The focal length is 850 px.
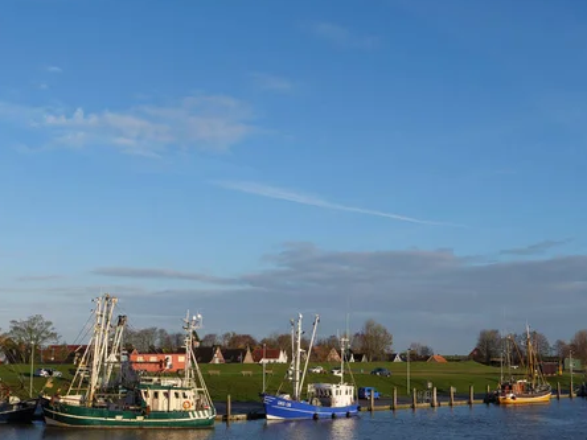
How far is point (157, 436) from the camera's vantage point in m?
79.8

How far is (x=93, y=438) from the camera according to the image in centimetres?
7819

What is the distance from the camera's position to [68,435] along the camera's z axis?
262 ft

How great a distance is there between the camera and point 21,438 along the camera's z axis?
77.4 metres

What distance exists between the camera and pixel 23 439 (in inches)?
3009
